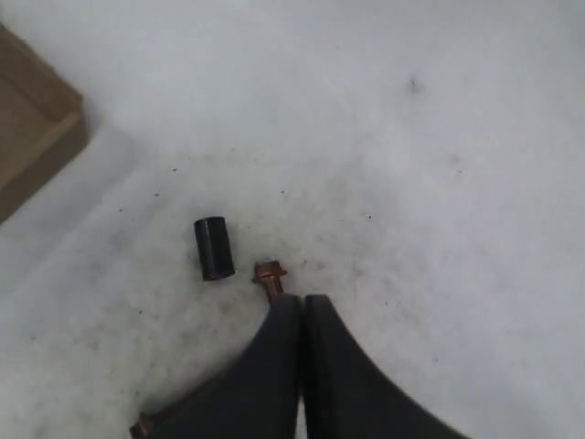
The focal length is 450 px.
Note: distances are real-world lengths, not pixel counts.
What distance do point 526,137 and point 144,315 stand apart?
0.29 metres

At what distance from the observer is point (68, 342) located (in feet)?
0.70

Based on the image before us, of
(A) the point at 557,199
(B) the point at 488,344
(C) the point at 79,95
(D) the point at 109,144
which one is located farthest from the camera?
(A) the point at 557,199

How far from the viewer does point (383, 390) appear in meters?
0.07

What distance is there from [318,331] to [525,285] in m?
0.25

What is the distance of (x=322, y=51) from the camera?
0.999 ft

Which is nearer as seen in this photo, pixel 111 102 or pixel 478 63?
pixel 111 102

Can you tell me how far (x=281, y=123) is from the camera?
0.921ft

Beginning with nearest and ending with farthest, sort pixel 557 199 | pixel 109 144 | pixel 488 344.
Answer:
pixel 109 144, pixel 488 344, pixel 557 199

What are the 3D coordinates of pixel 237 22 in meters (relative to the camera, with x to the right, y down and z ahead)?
(-0.036, -0.115, 0.293)

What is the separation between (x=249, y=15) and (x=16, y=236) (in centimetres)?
19.0

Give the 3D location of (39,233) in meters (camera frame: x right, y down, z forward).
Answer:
(-0.124, 0.017, 0.224)

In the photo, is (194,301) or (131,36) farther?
(131,36)

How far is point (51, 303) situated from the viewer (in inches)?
8.53

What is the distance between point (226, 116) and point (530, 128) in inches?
8.92

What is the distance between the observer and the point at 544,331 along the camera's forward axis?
29.5cm

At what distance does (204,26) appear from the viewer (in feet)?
0.93

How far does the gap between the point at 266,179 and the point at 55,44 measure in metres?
0.14

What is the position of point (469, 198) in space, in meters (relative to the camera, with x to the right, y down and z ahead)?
(0.118, -0.001, 0.305)

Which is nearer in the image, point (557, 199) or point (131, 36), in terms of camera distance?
point (131, 36)

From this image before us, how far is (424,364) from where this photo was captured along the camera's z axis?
0.868ft

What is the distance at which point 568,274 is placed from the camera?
0.31 metres

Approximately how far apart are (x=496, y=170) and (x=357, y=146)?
0.345 ft
